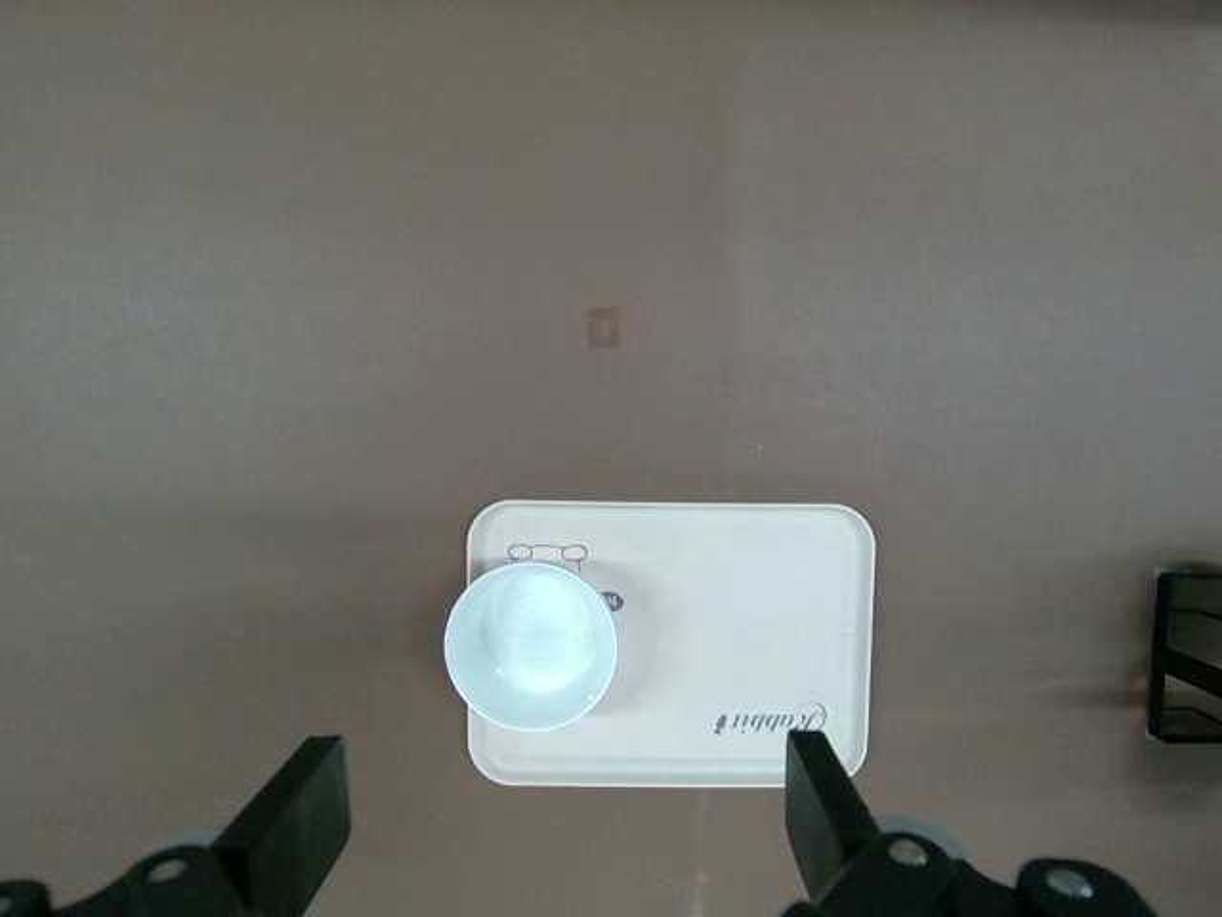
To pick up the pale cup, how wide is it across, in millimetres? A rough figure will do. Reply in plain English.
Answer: I'd estimate 120 mm.
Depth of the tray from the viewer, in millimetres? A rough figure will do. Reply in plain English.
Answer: It's 565 mm away.
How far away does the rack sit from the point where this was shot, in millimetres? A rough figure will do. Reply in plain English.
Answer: I'd say 541 mm.
